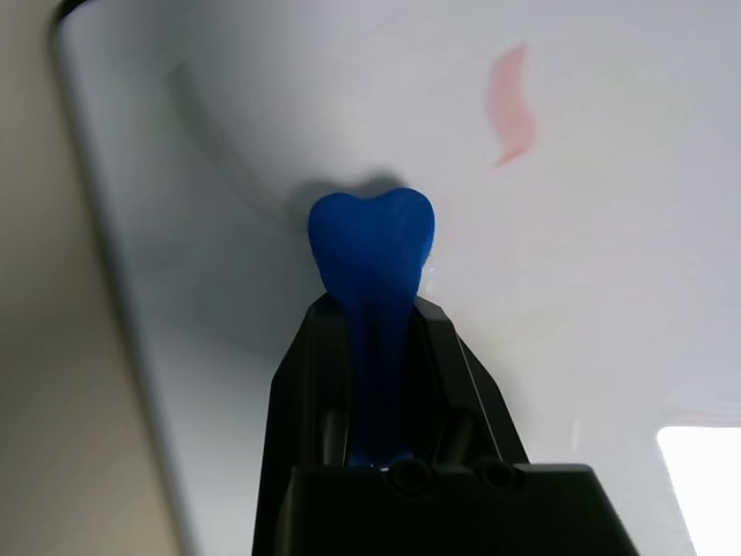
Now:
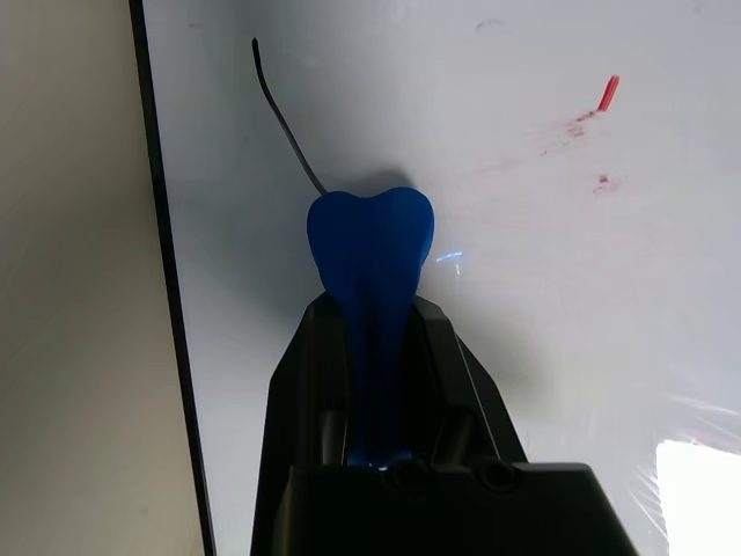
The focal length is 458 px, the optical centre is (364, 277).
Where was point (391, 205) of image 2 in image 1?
moved
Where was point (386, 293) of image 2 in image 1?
moved
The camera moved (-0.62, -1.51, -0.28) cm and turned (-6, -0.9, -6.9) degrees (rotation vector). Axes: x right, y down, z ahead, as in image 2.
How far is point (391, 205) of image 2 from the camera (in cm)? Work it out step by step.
Match in image 1: it moved, so can't triangulate
Estimated depth ≈ 13.3 cm
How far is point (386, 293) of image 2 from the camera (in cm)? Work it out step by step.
Match in image 1: it moved, so can't triangulate
Estimated depth ≈ 12.7 cm
